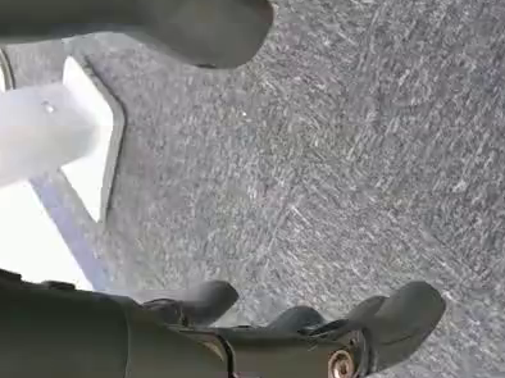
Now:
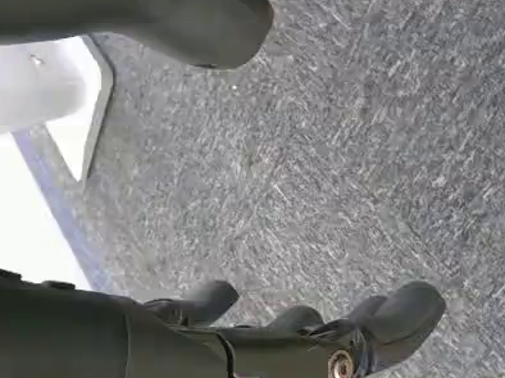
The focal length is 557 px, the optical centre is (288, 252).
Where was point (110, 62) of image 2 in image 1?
[121, 102]
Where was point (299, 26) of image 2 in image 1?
[304, 46]
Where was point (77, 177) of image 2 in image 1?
[96, 218]
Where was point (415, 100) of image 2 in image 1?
[428, 107]
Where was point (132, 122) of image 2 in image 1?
[146, 158]
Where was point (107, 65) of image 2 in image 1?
[117, 106]
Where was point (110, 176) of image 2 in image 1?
[128, 213]
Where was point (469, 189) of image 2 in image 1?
[492, 190]
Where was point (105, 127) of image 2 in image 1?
[120, 166]
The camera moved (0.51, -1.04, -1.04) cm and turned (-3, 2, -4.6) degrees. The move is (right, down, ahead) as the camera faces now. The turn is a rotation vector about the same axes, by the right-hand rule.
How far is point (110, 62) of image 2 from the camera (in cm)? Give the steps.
Same point in image 1: (121, 102)
Lens distortion: small
Without the rotation = (121, 102) rotated by (3, -2, 4.6) degrees = (111, 54)
Disparity in y = 54 − 62 = -8 px, too small to triangulate
Estimated depth ≈ 111.5 cm
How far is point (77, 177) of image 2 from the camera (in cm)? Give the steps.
Same point in image 1: (96, 218)
Lens distortion: small
Without the rotation = (96, 218) rotated by (3, -2, 4.6) degrees = (78, 172)
Disparity in y = 172 − 177 = -5 px, too small to triangulate
Estimated depth ≈ 127.4 cm
